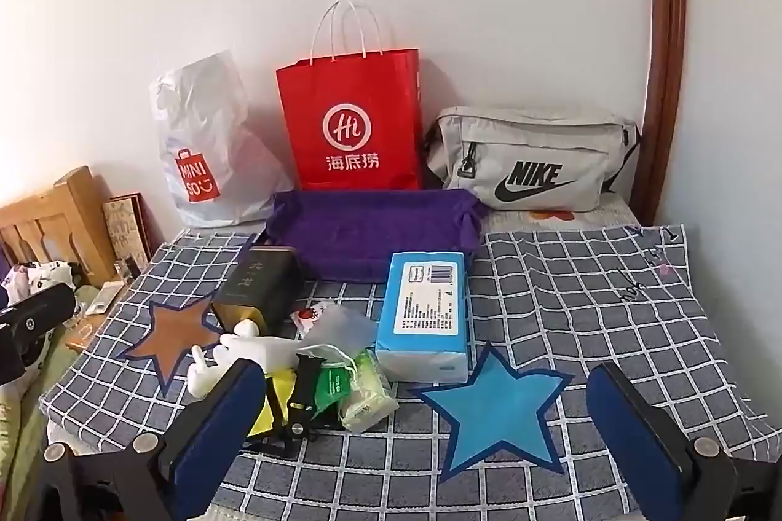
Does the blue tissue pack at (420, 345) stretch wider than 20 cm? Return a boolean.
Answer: False
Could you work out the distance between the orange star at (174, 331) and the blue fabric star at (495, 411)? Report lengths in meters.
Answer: 0.44 m
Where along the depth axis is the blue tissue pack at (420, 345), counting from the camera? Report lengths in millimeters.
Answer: 357 mm
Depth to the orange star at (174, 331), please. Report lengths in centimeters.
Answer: 44 cm
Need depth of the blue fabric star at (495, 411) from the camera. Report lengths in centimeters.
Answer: 35 cm
